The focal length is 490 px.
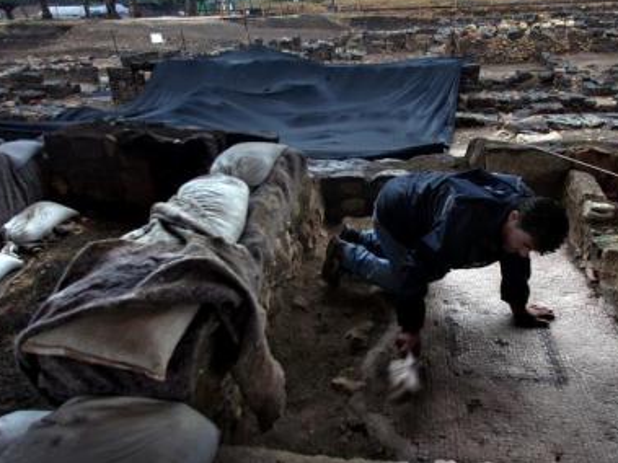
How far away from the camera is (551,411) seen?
7.79ft

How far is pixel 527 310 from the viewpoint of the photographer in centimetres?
296

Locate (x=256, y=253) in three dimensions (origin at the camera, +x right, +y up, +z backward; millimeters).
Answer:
(-250, -102, -2507)

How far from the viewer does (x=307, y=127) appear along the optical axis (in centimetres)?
707

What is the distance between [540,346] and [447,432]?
2.91 feet

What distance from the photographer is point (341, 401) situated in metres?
2.53

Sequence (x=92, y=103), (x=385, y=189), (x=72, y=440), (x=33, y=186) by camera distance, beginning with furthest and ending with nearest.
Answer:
(x=92, y=103) > (x=33, y=186) > (x=385, y=189) > (x=72, y=440)

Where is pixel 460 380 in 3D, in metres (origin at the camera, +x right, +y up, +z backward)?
(0.81, -0.78, -2.62)

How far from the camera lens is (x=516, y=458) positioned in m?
2.15

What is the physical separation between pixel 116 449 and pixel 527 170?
4060mm

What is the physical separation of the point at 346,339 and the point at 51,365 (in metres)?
1.66

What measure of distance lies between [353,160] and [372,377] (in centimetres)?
320

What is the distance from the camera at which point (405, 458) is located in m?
2.18

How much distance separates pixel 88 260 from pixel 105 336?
1.48 feet

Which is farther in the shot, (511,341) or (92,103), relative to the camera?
(92,103)

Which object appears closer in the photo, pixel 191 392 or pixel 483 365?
pixel 191 392

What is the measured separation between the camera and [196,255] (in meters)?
1.77

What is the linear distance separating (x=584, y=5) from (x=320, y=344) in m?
22.8

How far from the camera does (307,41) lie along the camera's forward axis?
60.8 ft

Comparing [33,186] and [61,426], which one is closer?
[61,426]

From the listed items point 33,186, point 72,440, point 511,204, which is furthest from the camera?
point 33,186

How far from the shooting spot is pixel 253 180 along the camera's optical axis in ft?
10.5

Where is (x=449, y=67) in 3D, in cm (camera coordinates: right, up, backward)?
(237, 276, -789)
